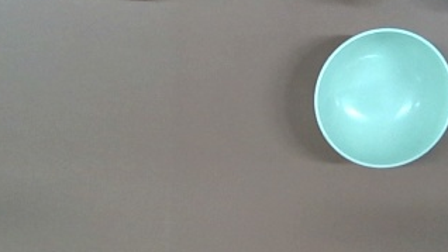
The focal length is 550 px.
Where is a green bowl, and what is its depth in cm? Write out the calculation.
Location: (385, 90)
Opposite edges: (384, 28), (384, 166)
Size in pixels = 166 - 28 = 138 px
Real size ≈ 13.4 cm
Depth = focal length × real size / size in pixels = 550 × 13.4 / 138 = 53.4 cm
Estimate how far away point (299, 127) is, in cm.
57.9
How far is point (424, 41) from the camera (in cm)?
50.9
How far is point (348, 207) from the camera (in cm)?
59.8
